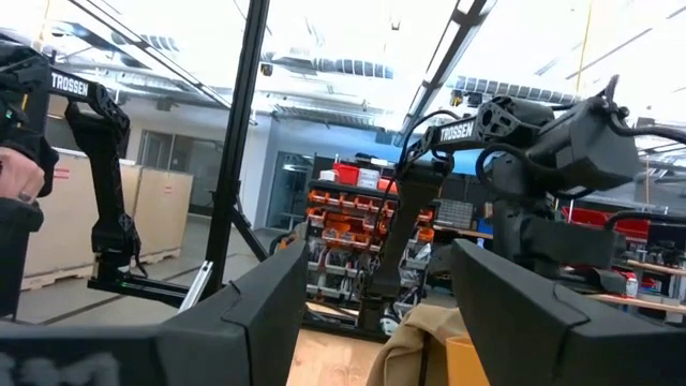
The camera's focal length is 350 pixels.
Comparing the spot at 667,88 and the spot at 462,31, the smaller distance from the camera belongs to the spot at 462,31.
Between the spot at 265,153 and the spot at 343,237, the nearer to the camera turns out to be the spot at 343,237.
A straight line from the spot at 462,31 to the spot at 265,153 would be 3.57 meters long.
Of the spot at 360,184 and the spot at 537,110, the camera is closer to the spot at 537,110.
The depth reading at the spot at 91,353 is 0.03 meters.
